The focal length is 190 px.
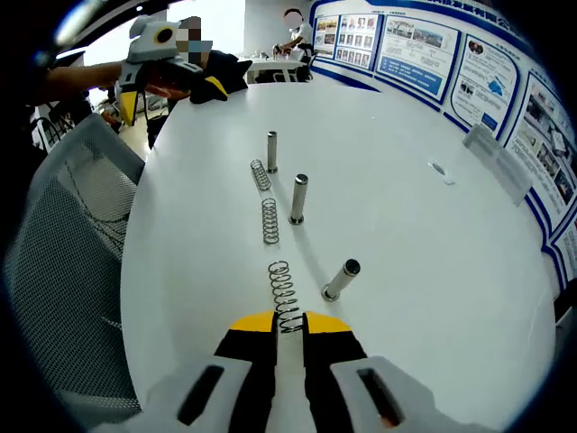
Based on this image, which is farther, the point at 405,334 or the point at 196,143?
the point at 196,143

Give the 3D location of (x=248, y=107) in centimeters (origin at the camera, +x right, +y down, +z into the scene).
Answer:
(-11.3, -30.1, 42.3)

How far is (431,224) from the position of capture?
22.6 centimetres

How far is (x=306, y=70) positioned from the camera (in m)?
1.981

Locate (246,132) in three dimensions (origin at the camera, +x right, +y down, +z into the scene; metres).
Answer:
(-0.087, -0.175, 0.331)

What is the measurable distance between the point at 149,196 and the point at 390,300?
1.077 ft

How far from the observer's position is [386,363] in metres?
0.047

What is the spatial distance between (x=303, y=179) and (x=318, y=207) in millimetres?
67

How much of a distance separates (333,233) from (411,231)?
11.2 centimetres

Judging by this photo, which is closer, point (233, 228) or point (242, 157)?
point (233, 228)

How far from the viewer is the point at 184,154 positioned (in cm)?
27.9

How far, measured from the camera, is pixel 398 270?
0.590 ft

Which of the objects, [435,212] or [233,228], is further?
[435,212]

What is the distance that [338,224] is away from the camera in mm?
211

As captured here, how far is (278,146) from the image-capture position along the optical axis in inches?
11.84

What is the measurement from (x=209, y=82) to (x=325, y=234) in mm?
249

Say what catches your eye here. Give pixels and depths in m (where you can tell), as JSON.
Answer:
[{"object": "short silvery metal pin", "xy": [342, 280], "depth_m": 0.126}, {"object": "small coiled steel wire spring", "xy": [284, 292]}]

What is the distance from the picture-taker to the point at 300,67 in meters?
1.900
